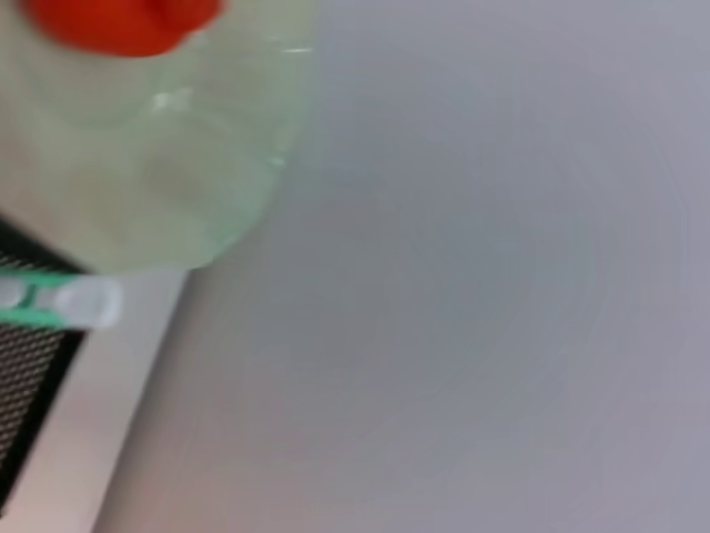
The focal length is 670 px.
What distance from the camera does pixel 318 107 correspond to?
427mm

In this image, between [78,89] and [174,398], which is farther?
[174,398]

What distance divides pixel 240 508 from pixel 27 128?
219 millimetres

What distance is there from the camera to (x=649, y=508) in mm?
303

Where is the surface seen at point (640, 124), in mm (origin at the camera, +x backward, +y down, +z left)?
(-354, -75, -145)

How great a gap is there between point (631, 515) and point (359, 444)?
0.437 feet

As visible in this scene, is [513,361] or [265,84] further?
[265,84]

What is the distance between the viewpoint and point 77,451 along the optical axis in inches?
14.43

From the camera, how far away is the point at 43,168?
30.8cm

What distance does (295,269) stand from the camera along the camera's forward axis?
39.8cm

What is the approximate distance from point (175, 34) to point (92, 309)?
0.485ft

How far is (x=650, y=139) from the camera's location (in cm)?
35.0

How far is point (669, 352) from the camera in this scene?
0.317 metres

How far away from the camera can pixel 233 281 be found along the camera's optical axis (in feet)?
1.344

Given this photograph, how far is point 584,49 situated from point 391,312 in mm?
182

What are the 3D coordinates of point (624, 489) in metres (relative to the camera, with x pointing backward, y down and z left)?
(-0.308, 0.100, -0.119)

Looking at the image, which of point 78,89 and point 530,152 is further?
point 530,152

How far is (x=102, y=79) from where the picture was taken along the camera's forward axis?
32.8 cm

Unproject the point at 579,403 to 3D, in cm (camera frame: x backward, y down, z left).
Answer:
(-32.4, 6.5, -10.4)

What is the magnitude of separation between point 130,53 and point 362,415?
0.209 m

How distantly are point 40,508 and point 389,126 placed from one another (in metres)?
0.282
